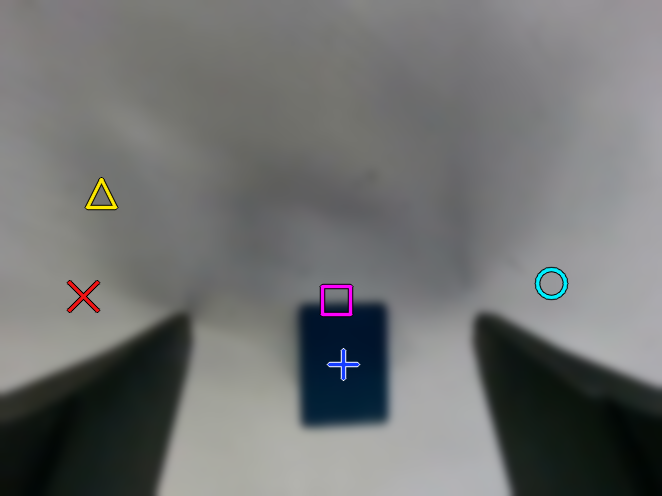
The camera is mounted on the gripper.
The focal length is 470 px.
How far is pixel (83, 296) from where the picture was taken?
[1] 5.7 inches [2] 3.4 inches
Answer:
1
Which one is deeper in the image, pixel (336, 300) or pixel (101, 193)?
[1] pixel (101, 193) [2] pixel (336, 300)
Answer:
2
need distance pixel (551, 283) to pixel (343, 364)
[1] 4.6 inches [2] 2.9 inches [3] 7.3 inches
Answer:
2
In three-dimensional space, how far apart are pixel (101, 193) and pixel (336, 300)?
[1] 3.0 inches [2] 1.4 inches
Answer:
1
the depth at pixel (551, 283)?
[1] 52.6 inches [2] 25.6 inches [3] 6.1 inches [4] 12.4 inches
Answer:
3
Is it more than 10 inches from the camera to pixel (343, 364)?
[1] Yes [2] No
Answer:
2
